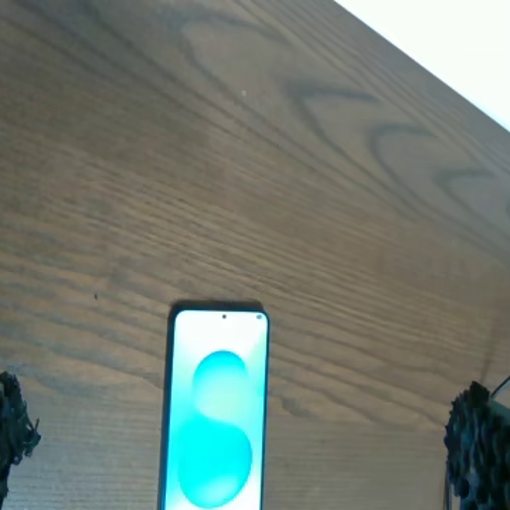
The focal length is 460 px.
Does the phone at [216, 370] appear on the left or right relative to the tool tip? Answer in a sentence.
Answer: The lateral correction needed for the phone at [216, 370] is to the left.
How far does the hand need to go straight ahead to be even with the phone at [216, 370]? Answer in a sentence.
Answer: For the fingertips to be even with the phone at [216, 370], the arm must advance 0.169 m.
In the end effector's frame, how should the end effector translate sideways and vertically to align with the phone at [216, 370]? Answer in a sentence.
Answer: The in-plane displacement from the gripper axis to the phone at [216, 370] amounts to 0.014 m left and 0.130 m down.
